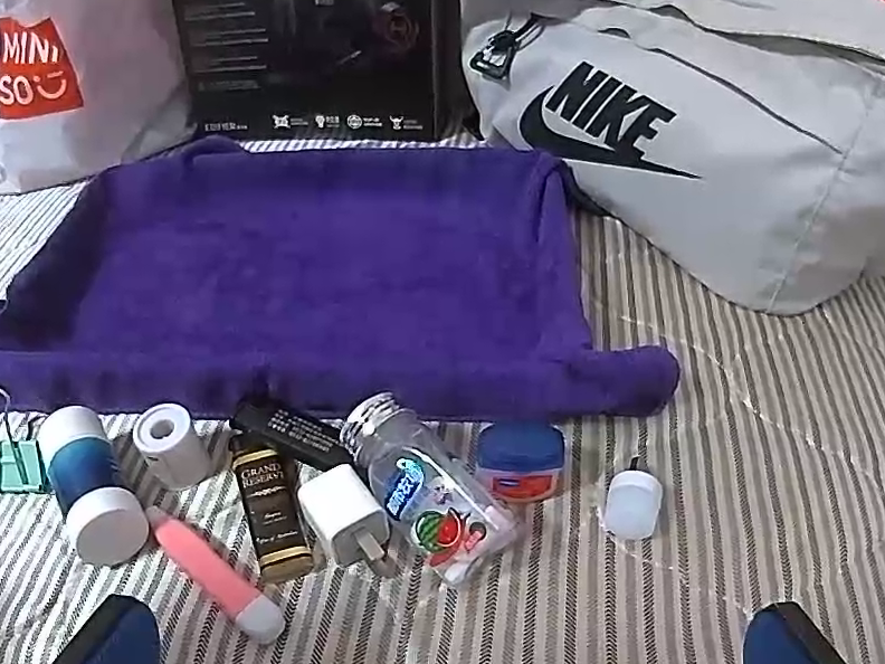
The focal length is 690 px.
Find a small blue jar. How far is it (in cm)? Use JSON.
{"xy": [521, 459], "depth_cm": 27.5}
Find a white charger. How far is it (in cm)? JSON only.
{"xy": [345, 515], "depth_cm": 26.4}
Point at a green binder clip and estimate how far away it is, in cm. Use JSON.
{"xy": [10, 459], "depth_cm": 29.8}
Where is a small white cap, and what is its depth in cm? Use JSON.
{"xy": [633, 504], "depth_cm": 27.6}
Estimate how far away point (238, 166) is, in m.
0.446
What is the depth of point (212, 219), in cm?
44.6
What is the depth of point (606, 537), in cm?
28.5
